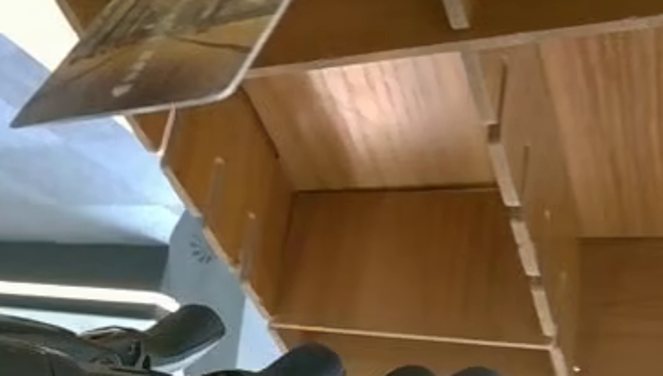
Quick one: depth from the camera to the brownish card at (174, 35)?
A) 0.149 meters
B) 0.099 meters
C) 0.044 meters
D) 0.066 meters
A

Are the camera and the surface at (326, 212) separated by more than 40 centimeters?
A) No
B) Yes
A

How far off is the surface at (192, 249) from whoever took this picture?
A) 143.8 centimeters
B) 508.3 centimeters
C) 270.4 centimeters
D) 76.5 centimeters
A

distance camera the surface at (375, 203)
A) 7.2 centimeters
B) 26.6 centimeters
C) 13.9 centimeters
B

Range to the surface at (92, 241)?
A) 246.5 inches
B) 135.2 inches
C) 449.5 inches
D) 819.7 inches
B

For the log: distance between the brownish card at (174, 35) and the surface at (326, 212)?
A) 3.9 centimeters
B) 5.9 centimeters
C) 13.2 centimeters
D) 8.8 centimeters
C

